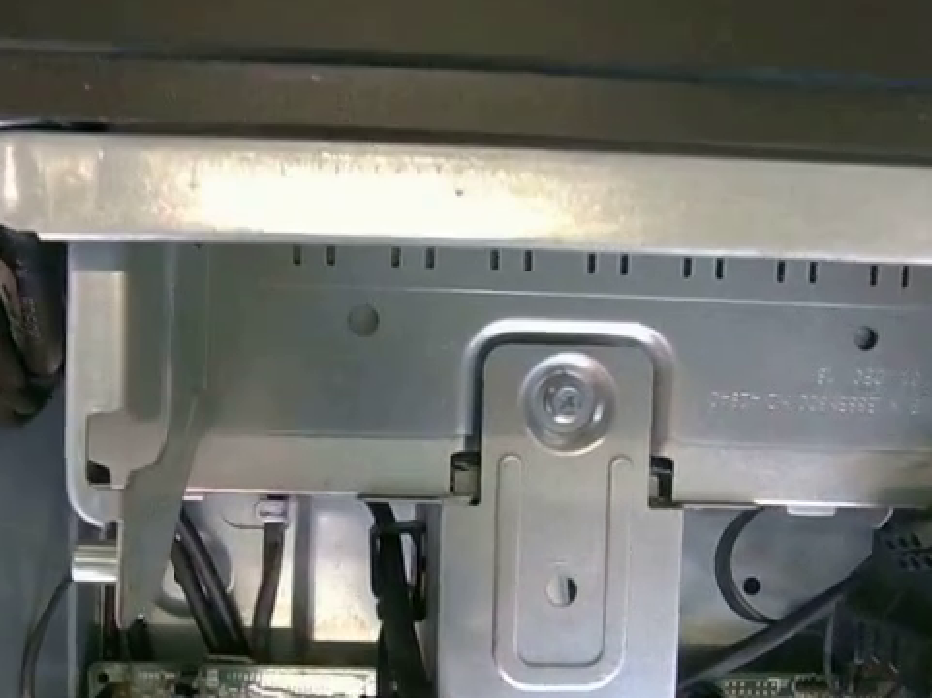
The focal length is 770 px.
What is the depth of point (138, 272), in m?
0.091
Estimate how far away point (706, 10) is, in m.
0.080
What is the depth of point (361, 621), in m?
0.249
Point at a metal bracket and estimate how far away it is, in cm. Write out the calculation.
Position in the image: (560, 563)
Edge pixels: (438, 553), (679, 553)
Size in pixels = 679 - 438 = 241 px
True size: about 4.8 cm
Depth = focal length * true size / size in pixels = 770 * 4.8 / 241 = 15.3 cm
